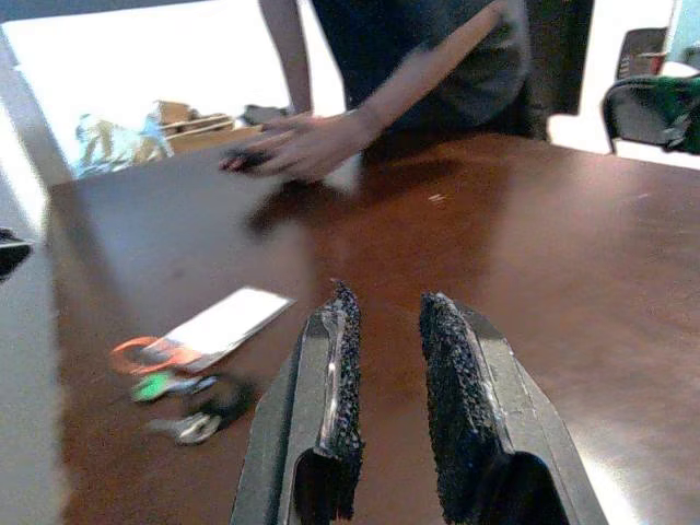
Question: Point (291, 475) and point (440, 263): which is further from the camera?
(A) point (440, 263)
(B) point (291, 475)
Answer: A

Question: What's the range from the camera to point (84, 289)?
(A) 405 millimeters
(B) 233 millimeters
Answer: A

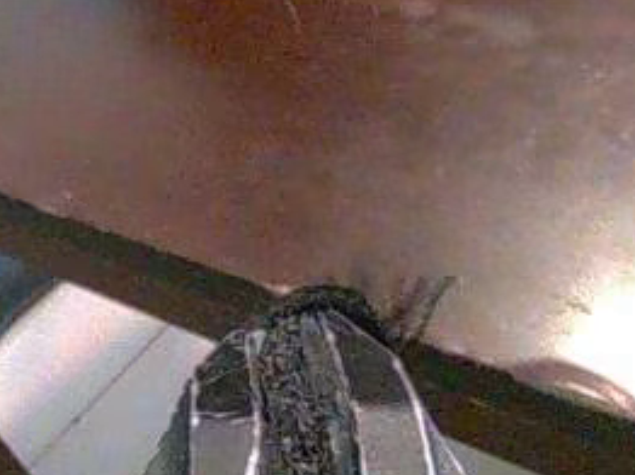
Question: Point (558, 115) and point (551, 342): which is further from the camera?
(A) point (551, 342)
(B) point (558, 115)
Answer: B

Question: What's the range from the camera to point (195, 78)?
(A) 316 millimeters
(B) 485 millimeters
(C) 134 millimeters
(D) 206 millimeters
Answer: A

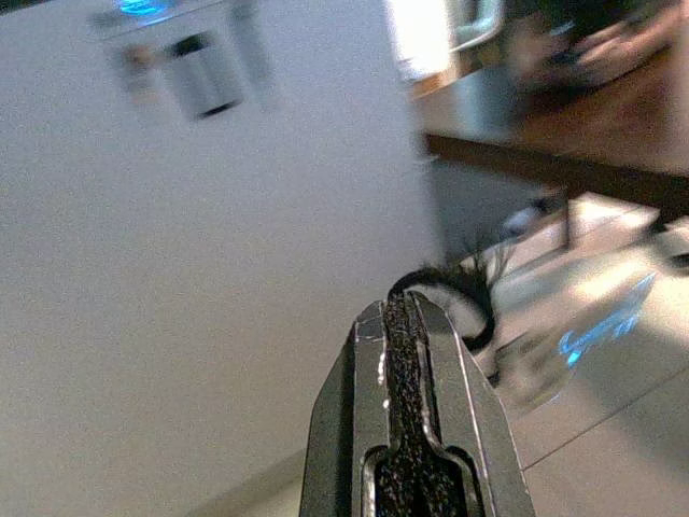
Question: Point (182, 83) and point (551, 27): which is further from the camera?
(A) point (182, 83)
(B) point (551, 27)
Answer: B

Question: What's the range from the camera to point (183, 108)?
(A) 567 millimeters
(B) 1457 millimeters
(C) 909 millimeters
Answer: A

